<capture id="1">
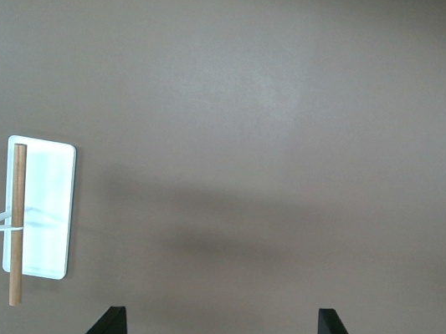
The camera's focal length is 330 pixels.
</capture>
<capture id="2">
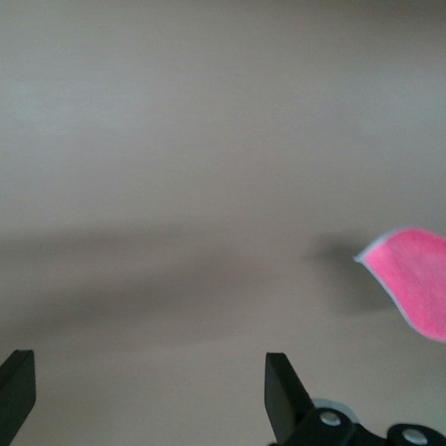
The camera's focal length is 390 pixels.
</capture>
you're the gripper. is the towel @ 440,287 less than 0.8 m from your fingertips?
Yes
